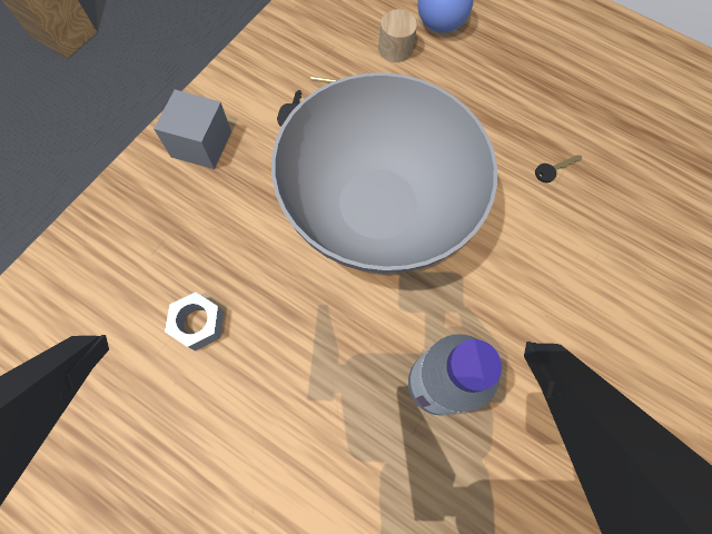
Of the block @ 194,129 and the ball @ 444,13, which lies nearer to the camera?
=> the block
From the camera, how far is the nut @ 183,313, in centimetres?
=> 37.8 cm
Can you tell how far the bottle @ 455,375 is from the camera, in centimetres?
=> 27.1 cm
